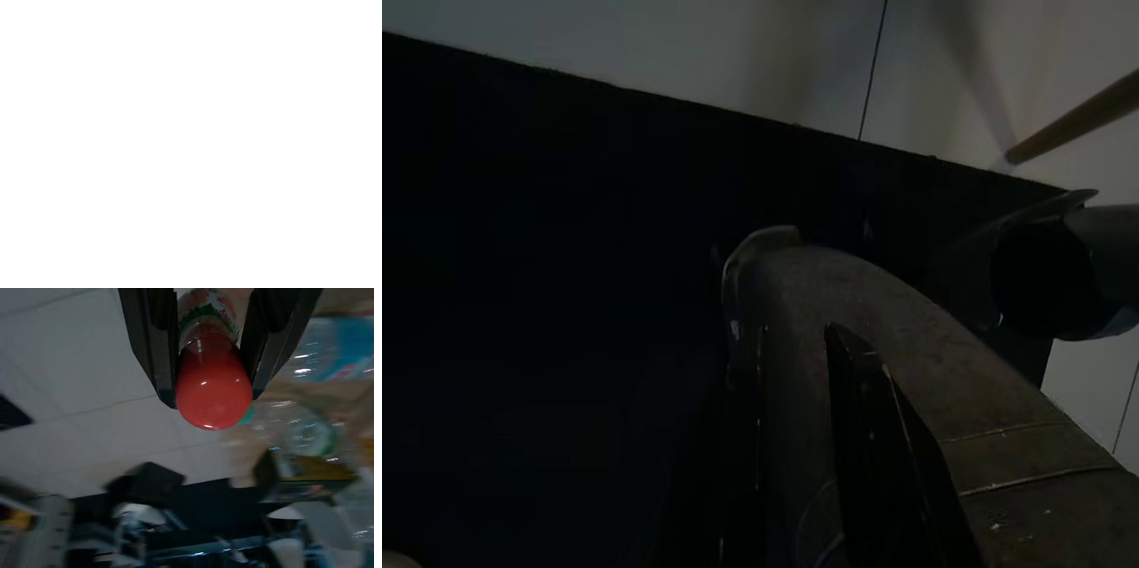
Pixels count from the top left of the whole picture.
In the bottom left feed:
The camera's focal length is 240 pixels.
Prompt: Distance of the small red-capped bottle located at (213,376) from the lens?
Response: Approx. 7.2 cm

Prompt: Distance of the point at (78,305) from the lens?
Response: Approx. 84.6 cm

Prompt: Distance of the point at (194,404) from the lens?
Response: Approx. 7.7 cm

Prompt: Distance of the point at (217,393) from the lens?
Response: Approx. 7.4 cm

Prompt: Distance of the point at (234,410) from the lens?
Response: Approx. 7.8 cm

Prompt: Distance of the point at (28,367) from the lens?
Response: Approx. 91.1 cm

